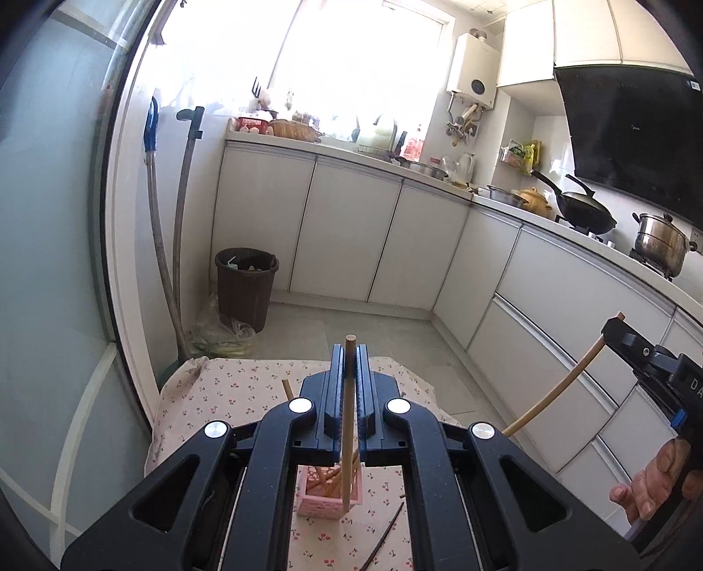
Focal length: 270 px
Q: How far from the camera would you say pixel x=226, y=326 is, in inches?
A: 37.9
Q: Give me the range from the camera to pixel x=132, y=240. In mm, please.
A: 275
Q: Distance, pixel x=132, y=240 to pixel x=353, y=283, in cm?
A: 111.7
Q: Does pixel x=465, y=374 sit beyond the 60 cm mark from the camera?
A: Yep.
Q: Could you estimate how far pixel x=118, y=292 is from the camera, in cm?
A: 25.0
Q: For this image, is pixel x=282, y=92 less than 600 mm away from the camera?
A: Nope.
